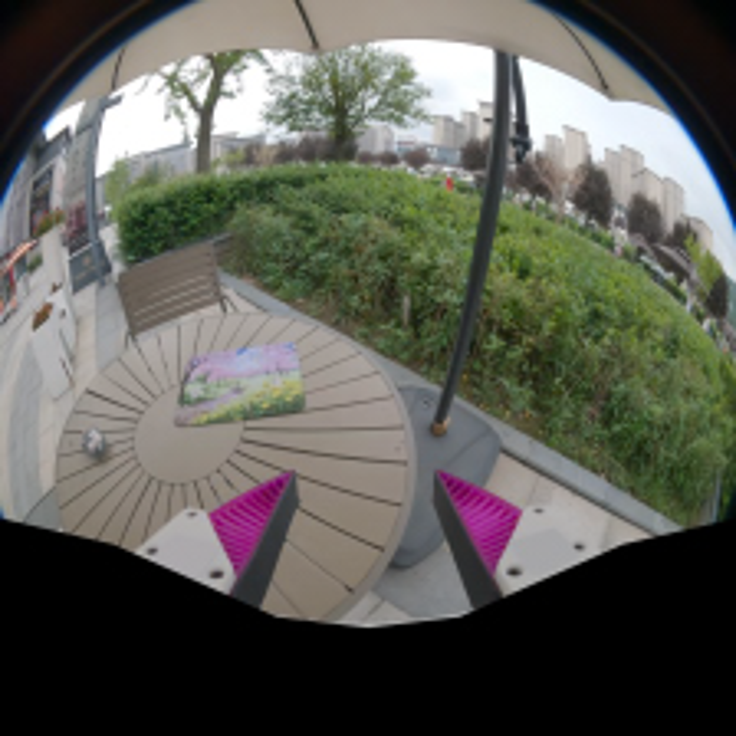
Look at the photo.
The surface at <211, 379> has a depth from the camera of 21.7 in.
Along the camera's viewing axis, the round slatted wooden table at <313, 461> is 17.0 in out.
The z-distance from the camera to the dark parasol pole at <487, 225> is 26.3 in.
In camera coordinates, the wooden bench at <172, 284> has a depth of 40.1 in.
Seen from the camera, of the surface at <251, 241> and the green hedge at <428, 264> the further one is the surface at <251, 241>.
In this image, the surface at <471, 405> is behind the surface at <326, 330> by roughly 35.4 in.
